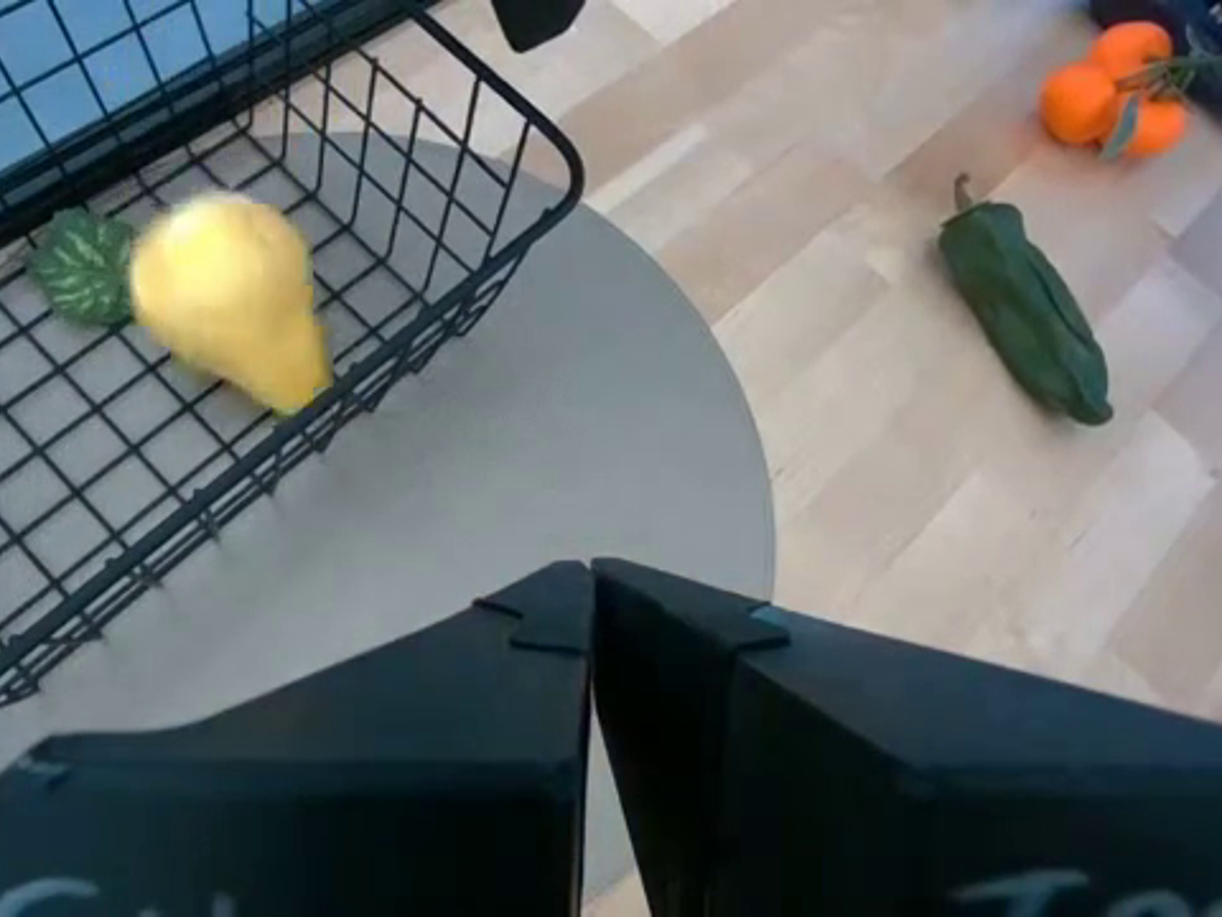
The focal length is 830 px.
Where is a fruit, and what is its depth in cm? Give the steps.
Pixel: (1075, 92)
Endpoints: (1078, 64), (1078, 143)
Size in the image = 143 − 64 = 79 px
Real size ≈ 4.5 cm
Depth = focal length × real size / size in the image = 830 × 4.5 / 79 = 47.3 cm
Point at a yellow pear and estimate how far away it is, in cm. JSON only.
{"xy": [222, 291], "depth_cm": 28.5}
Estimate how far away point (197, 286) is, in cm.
28.5
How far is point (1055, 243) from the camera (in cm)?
47.1
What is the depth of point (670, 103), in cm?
46.2
